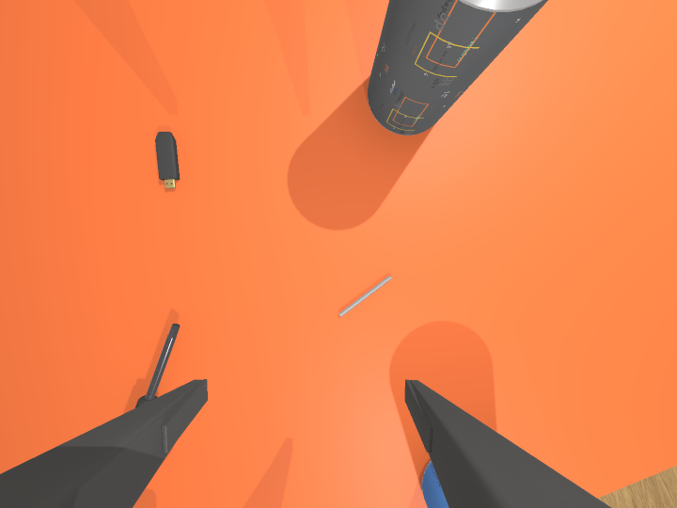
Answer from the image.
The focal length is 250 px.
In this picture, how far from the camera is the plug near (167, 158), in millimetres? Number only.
201
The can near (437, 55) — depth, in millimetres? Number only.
122
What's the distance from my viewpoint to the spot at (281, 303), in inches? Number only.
8.5
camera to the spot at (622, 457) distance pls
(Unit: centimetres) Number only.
23.6
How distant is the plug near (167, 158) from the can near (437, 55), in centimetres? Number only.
20.0
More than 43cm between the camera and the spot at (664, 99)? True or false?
false
